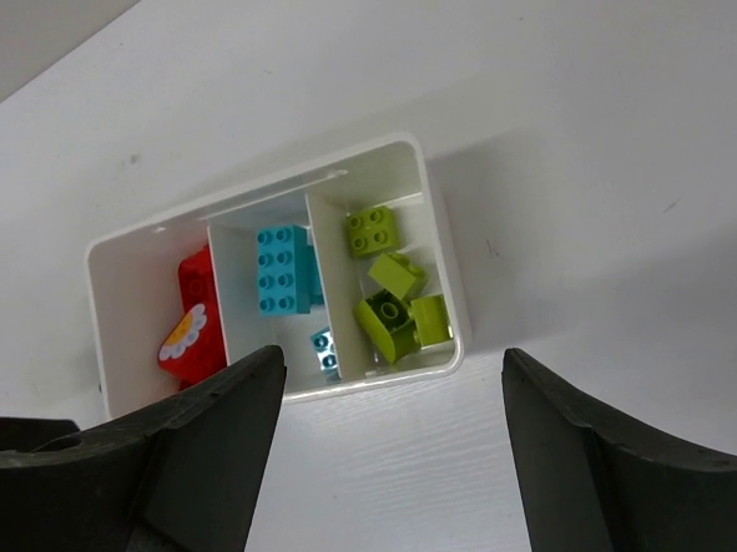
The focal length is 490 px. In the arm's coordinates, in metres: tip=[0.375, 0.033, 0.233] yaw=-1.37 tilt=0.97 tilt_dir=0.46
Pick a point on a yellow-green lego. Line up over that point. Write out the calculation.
Yellow-green lego: at (400, 277)
Where the gripper would land: (509, 338)
Gap right in the image ≈ -0.068 m
Gap up in the image ≈ 0.041 m
Image right, in the arm's axes = (cos(yaw), sin(yaw)) = (cos(-1.37), sin(-1.37)) = (0.199, -0.980)
Image up, in the arm's axes = (-sin(yaw), cos(yaw)) = (0.980, 0.199)
Move = gap right * image right + gap up * image up = -0.068 * (0.199, -0.980) + 0.041 * (0.980, 0.199) = (0.027, 0.075) m
New position = tip + move = (0.375, 0.033) + (0.027, 0.075) = (0.402, 0.108) m
Distance to move = sqrt(0.027^2 + 0.075^2) = 0.080 m
Lined up to begin with (within 0.02 m)? 0.080 >= 0.02, so no
